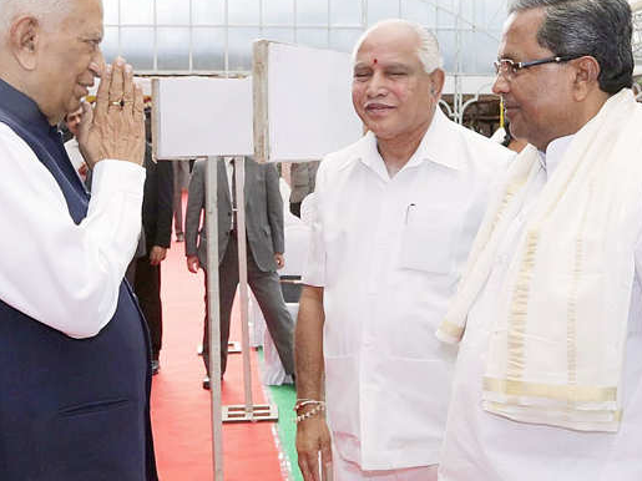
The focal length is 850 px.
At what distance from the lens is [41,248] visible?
1.30 m

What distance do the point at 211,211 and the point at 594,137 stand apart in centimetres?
251

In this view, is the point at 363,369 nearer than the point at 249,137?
Yes

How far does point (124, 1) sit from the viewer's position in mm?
19615

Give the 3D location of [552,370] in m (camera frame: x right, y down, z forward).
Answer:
(0.38, 0.21, 1.38)

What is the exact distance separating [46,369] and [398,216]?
38.4 inches

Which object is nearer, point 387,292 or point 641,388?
point 641,388

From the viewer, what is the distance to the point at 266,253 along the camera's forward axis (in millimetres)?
5230

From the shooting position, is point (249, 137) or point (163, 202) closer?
point (249, 137)

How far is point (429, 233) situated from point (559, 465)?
0.70 meters

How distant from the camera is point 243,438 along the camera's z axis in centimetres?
454

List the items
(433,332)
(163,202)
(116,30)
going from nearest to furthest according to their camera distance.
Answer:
(433,332) → (163,202) → (116,30)

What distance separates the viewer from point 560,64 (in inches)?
59.4

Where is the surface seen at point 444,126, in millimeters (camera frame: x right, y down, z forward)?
(316, -292, 2172)

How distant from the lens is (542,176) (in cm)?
167

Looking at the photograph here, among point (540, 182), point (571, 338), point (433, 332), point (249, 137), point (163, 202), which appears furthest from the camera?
point (163, 202)

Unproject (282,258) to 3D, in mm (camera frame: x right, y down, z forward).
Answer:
(-249, 116, 5477)

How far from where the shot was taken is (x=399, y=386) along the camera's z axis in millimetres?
2036

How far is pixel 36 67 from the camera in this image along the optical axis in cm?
147

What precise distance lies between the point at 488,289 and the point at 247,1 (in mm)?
19273

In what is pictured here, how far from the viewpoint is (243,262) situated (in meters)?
4.80

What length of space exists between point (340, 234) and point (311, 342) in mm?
315

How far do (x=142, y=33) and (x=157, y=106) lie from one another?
679 inches
